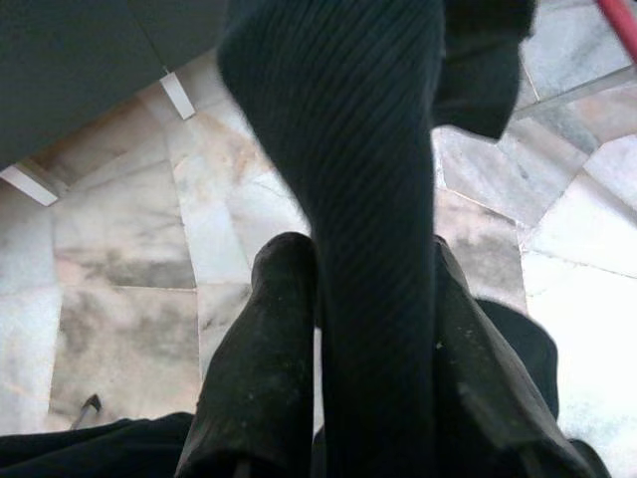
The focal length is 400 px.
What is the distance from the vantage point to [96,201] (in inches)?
36.29

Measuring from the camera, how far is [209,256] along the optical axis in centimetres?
83.7

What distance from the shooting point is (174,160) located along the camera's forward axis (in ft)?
3.10

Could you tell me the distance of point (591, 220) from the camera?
78.4 centimetres

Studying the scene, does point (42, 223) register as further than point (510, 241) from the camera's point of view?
Yes

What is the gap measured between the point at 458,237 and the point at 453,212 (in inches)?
2.24

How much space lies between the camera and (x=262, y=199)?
0.88 meters

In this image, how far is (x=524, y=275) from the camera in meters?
0.75

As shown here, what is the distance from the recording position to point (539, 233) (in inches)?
30.85

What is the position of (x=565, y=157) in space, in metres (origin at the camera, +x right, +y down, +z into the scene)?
(0.533, -0.183, 0.846)

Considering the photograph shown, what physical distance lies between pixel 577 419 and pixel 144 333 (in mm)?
785

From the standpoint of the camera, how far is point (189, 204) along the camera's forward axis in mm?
893

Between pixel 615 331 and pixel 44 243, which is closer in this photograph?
pixel 615 331

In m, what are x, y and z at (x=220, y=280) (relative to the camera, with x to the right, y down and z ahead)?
(-0.196, 0.076, 0.812)

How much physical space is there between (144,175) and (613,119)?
42.19 inches

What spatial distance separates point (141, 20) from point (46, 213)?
0.52 m

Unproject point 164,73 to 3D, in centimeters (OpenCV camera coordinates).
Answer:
(-29.8, -33.3, 77.7)

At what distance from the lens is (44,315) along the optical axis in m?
0.83

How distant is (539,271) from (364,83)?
816 millimetres

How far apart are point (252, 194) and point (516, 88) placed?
788 millimetres

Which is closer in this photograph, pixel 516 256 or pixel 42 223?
pixel 516 256
